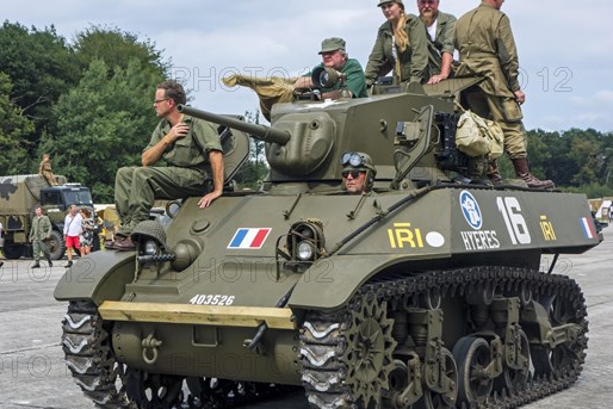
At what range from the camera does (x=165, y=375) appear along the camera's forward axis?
9.51 m

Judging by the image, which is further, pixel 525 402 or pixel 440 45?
pixel 440 45

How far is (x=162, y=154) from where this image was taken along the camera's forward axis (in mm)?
9869

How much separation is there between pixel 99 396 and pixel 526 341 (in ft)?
13.6

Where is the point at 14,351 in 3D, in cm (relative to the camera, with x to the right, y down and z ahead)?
(-384, 193, 1389)

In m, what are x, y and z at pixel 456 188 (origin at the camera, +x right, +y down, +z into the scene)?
(1.28, -0.13, 9.09)

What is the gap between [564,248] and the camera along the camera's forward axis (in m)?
11.2

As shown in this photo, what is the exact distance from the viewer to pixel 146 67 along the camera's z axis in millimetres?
76581

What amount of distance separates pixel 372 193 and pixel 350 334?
6.13ft

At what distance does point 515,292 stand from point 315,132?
8.19 feet

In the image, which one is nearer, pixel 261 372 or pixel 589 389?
pixel 261 372

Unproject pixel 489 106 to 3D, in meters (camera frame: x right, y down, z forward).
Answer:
(2.06, -1.10, 11.98)

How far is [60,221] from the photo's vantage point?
119ft

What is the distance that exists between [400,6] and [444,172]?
94.8 inches

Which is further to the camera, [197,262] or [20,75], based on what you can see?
[20,75]

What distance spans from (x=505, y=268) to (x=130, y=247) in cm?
341

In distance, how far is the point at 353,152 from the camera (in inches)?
382

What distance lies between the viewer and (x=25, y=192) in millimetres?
36893

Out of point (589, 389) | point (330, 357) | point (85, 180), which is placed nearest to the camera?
point (330, 357)

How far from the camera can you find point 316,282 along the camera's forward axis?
25.2ft

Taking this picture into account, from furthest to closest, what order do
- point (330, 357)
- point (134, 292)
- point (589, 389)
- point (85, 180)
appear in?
point (85, 180), point (589, 389), point (134, 292), point (330, 357)

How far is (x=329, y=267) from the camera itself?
785 centimetres

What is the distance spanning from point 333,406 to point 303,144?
9.93 ft
